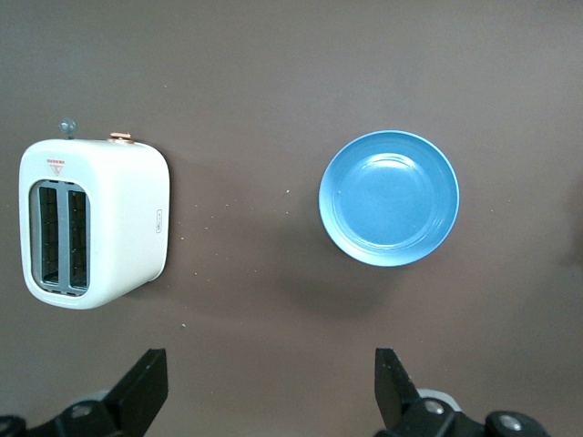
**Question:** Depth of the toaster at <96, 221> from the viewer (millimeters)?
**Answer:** 435 mm

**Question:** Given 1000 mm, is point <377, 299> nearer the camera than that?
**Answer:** yes

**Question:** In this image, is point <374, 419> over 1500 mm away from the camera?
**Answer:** no

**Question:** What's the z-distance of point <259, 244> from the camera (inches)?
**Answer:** 22.7 in

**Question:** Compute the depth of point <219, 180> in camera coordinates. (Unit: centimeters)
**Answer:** 57.1 cm

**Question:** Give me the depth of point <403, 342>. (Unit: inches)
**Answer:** 22.2 in

